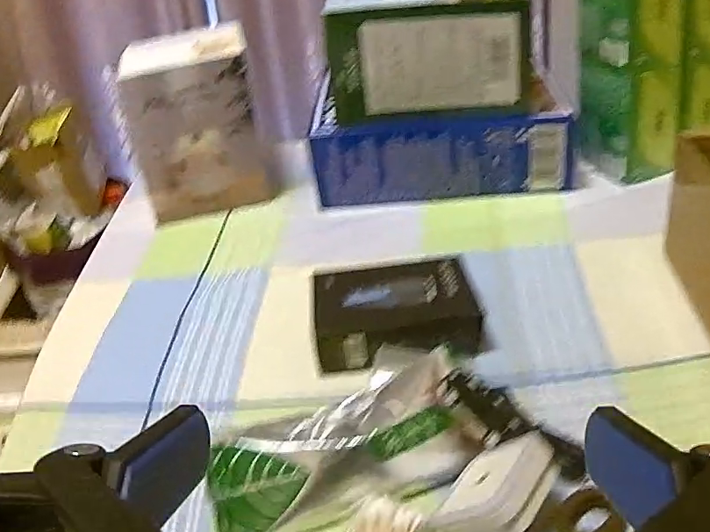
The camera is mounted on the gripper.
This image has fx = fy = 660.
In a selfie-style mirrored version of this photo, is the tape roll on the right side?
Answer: No
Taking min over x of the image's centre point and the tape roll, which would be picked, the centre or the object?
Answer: The centre
